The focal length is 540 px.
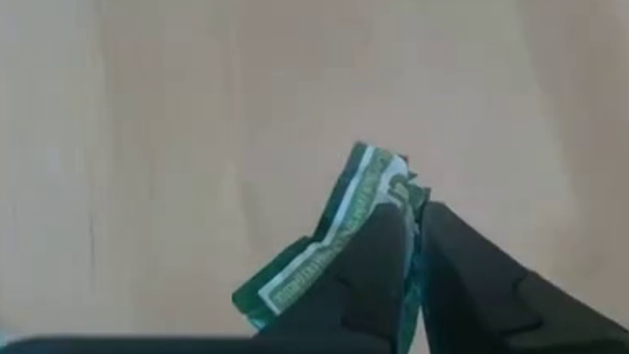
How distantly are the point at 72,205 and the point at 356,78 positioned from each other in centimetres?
12.4

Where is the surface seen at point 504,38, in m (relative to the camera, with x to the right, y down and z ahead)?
(0.085, -0.062, 0.234)

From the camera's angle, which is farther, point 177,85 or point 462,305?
point 177,85

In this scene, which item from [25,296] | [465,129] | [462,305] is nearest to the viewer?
[462,305]

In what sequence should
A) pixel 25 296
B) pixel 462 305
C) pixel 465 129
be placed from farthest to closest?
pixel 465 129 → pixel 25 296 → pixel 462 305

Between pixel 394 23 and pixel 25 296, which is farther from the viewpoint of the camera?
pixel 394 23

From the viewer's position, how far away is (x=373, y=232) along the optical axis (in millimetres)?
92

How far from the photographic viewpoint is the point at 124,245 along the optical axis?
0.209 metres

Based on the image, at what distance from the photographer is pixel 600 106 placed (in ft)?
0.751

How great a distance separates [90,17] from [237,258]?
0.120m

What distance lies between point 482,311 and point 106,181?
181 mm

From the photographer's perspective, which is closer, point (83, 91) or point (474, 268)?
point (474, 268)

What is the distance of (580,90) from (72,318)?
0.744ft

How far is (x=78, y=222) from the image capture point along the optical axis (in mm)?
211

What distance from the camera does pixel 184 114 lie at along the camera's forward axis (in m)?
0.221

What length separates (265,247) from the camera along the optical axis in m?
0.211

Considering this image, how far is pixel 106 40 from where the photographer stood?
22.7cm

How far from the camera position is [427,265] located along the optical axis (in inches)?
3.49

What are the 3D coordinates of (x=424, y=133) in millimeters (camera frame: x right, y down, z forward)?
(46, -19, 223)

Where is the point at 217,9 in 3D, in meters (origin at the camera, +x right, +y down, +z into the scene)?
(-0.042, -0.073, 0.232)

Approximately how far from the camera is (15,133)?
0.217 metres

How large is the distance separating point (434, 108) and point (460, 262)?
6.14 inches

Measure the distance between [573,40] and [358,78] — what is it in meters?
0.102
